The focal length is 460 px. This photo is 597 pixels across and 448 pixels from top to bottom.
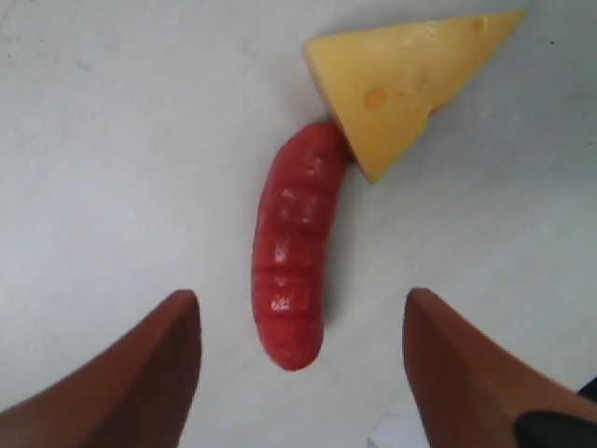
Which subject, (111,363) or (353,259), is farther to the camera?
(353,259)

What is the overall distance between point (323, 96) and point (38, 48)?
103 millimetres

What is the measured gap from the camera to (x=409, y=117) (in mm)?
150

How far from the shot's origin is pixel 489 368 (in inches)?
3.15

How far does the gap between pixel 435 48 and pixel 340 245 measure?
0.085 m

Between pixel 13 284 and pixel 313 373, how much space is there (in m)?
0.130

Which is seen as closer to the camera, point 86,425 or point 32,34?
point 86,425

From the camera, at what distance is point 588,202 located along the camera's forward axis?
7.75 inches

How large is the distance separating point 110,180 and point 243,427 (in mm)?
126

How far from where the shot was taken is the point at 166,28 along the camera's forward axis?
0.547 feet

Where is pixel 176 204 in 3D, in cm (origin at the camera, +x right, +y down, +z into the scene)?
(-4.7, 0.0, 18.1)

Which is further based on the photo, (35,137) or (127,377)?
(35,137)

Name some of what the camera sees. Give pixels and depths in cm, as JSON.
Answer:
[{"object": "cheese", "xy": [400, 84], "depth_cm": 14.7}, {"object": "sausage", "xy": [294, 252], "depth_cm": 16.1}]

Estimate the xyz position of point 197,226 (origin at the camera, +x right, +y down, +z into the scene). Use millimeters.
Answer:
(-40, 9, 184)

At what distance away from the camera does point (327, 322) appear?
0.661 ft

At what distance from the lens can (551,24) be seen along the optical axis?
18.0 centimetres

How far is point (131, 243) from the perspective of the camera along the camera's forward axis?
0.184 metres

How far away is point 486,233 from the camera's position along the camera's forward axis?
0.196m
